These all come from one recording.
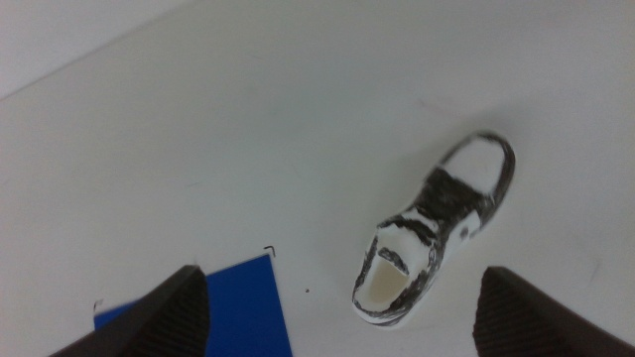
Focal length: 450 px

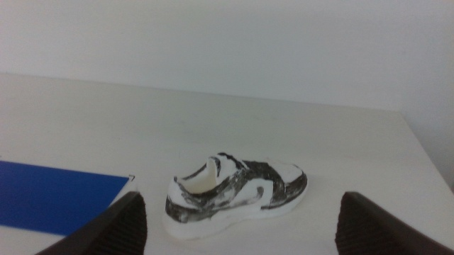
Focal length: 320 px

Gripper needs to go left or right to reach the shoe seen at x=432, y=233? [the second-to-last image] Relative to my fingers, the shoe seen at x=432, y=233 is on my right.
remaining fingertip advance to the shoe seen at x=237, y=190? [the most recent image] In the gripper's forward direction, the gap from the tips to the shoe seen at x=237, y=190 measures 7.5 inches.
